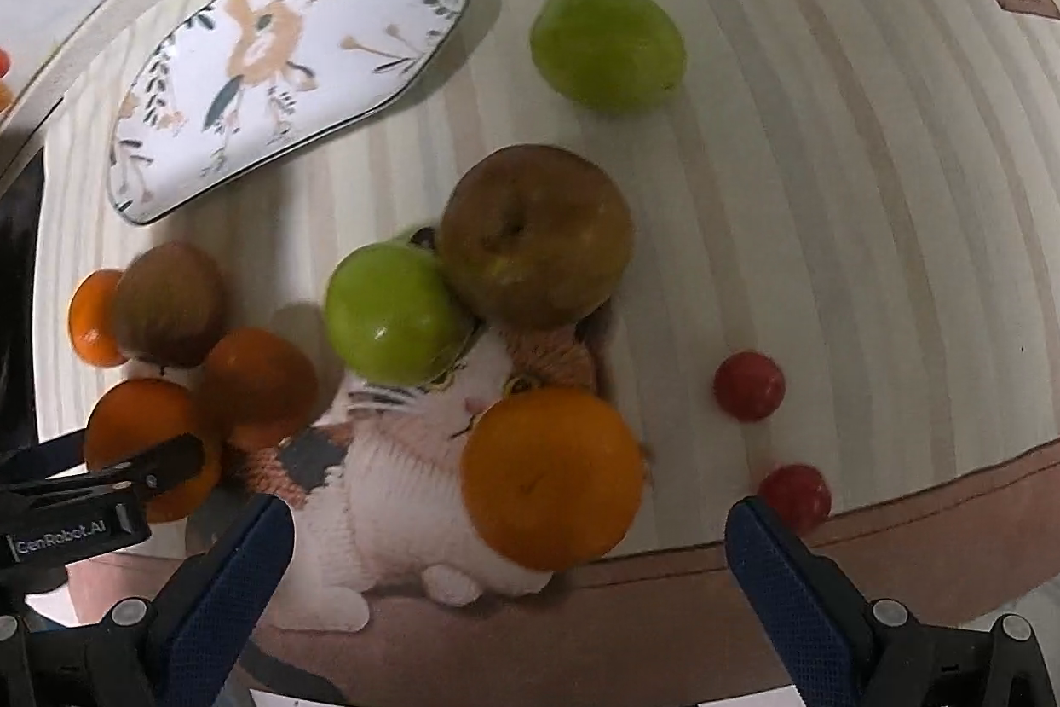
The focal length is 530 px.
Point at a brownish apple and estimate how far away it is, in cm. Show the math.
Pixel: (537, 229)
Endpoints: (449, 198), (620, 278)
Apparent size = sqrt((620 - 449)^2 + (278 - 198)^2) = 189 px
Actual size ≈ 6.2 cm
Distance = focal length * actual size / apparent size = 530 * 6.2 / 189 = 17.4 cm
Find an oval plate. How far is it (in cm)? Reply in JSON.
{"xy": [305, 49], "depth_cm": 25.4}
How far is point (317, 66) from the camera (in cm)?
25.0
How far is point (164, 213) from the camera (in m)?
0.251
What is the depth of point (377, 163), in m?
0.241
